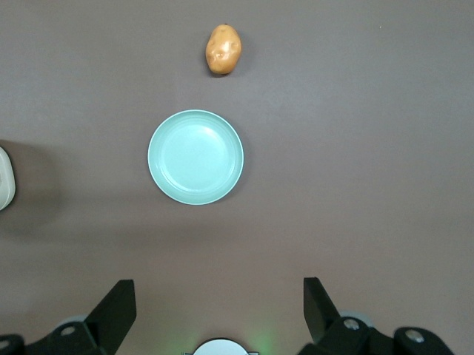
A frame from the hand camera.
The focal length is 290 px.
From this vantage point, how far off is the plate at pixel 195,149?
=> It's roughly 23.9 in from the lens.
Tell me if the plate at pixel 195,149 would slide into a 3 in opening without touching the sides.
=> No
